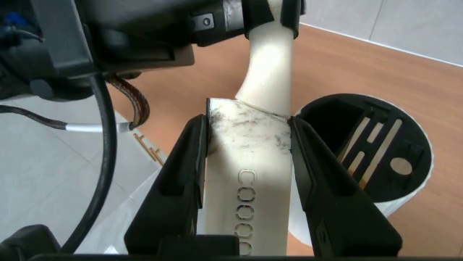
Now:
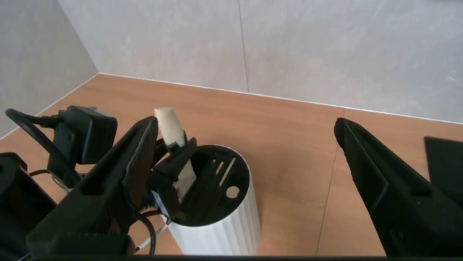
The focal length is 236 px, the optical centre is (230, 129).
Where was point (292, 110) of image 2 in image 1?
[431, 70]
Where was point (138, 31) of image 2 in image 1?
out of view
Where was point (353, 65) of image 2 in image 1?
out of view
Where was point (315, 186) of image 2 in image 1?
[461, 176]
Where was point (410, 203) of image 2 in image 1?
on the gripper
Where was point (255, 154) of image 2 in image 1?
hidden
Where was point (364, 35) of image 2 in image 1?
out of view
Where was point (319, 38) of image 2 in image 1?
out of view
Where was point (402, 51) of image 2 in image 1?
out of view
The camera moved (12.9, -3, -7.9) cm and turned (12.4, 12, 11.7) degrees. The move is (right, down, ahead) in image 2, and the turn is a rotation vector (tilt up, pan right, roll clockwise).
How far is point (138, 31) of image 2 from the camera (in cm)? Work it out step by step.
In image 1: out of view, so can't triangulate
Depth ~ 83.4 cm
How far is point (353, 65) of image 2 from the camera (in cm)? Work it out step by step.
In image 1: out of view, so can't triangulate
Depth ~ 60.1 cm
